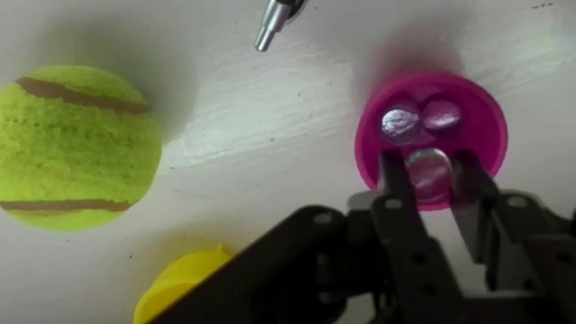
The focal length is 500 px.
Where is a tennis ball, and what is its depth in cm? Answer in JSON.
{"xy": [66, 145], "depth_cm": 16.4}
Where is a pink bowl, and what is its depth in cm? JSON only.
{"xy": [480, 135], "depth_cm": 20.2}
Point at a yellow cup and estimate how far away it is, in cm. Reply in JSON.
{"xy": [187, 272], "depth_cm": 22.7}
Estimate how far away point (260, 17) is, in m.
0.204
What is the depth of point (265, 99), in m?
0.219
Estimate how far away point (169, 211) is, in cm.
24.4
